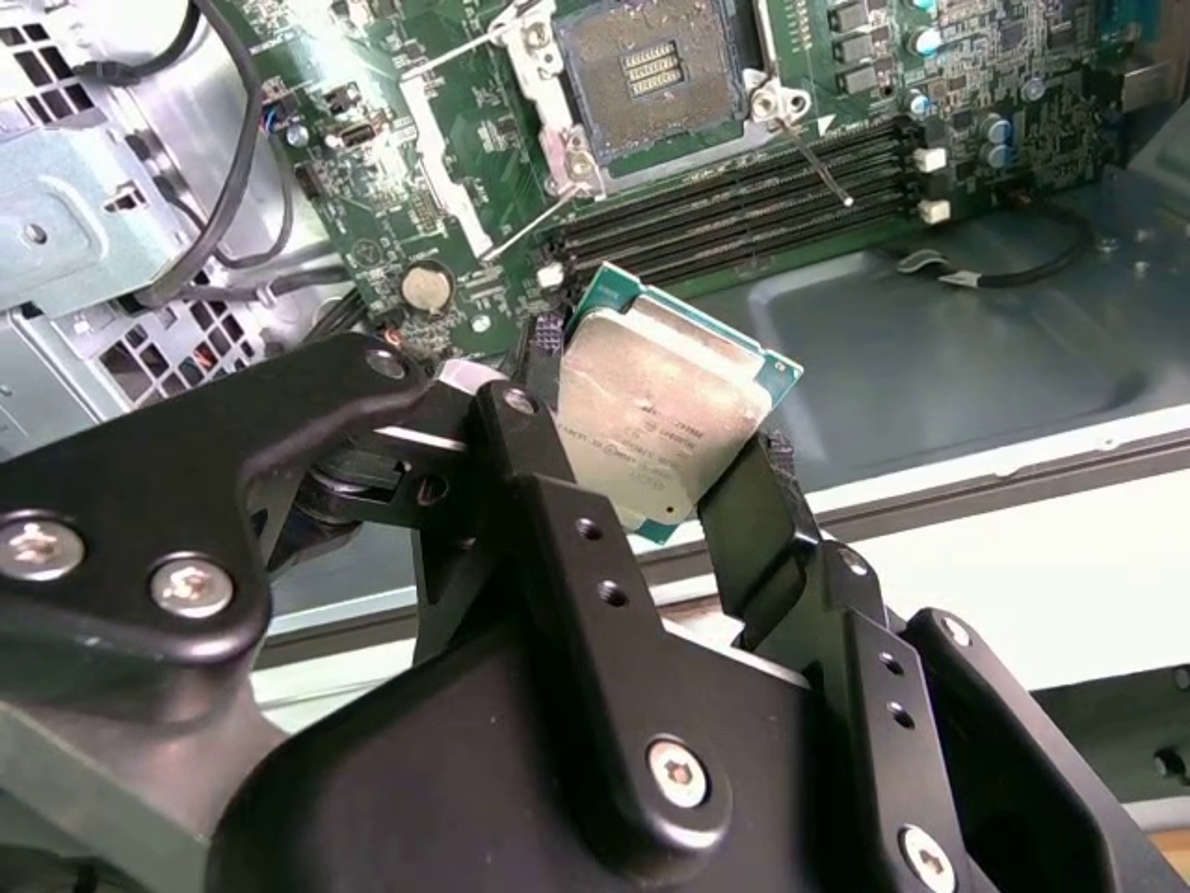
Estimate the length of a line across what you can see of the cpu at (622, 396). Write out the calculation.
Actual size ≈ 4.2 cm
Edge pixels: (559, 362), (734, 457)
Size in the image = √((734 − 559)² + (457 − 362)²) = 199 px
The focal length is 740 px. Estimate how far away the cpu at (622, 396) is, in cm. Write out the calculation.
Distance = focal length × actual size / size in the image = 740 × 4.2 / 199 = 15.6 cm
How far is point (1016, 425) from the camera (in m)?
0.203
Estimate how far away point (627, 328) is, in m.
0.145
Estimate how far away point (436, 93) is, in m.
0.270
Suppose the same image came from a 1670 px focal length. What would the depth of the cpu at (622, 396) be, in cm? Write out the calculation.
Distance = focal length × actual size / size in the image = 1670 × 4.2 / 199 = 35.2 cm
